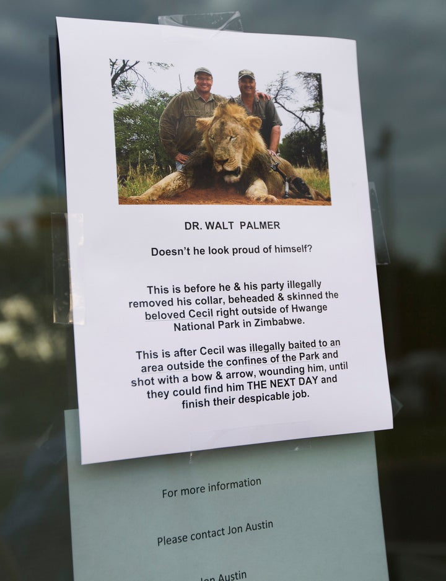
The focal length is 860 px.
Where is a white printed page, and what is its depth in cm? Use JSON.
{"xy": [215, 262], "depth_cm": 57.6}
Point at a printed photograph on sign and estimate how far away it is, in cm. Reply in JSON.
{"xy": [217, 136], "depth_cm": 59.2}
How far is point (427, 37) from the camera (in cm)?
65.6
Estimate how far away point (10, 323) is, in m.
0.56
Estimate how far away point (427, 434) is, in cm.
62.9
